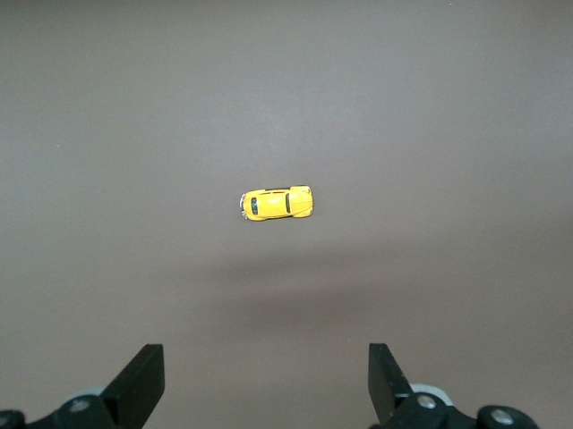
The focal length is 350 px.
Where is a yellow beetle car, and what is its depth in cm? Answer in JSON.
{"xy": [275, 203], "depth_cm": 51.4}
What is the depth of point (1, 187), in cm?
54.2
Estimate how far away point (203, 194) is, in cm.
54.3
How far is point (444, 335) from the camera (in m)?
0.567
